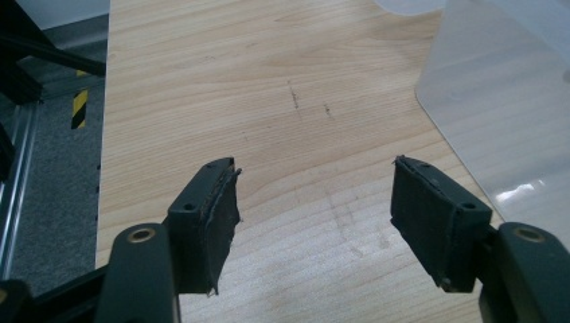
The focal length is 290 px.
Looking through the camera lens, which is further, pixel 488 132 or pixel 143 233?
pixel 488 132

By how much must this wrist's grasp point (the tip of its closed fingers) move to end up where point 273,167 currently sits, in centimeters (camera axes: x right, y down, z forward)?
(-1.8, -0.3, 8.4)

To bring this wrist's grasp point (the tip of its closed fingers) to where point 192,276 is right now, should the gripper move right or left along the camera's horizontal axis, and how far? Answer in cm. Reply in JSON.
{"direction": "left", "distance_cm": 3.2}

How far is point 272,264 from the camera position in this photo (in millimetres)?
166

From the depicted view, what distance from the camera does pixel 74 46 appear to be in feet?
4.068

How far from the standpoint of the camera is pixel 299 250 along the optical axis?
169 millimetres

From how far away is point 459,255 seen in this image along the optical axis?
72 millimetres

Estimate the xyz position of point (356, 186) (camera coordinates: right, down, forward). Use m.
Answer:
(0.045, 0.016, 0.186)

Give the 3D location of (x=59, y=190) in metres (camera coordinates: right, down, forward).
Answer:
(-0.693, 0.090, 0.889)

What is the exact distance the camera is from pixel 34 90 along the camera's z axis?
3.511 feet

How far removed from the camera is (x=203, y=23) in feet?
0.928

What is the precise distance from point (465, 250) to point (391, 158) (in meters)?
0.126

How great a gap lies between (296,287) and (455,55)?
158 millimetres

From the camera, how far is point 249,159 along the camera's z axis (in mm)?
202

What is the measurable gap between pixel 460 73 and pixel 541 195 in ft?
0.247

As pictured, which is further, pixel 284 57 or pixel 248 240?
pixel 284 57

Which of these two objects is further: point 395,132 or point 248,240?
point 395,132

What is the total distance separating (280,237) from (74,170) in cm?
100.0

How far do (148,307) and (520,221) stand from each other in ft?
0.623

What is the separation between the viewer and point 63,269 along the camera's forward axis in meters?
0.768

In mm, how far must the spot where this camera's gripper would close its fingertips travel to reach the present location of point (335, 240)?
71

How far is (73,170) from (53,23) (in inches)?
27.74

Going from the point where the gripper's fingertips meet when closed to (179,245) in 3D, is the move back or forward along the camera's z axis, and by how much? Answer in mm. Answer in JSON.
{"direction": "back", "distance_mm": 44}

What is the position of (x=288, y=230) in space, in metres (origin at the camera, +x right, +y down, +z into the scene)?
(0.002, 0.042, 0.175)

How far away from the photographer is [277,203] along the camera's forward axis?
18.4cm

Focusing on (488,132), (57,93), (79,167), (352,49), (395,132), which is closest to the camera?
(488,132)

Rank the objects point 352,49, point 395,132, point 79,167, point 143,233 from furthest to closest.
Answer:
point 79,167
point 352,49
point 395,132
point 143,233
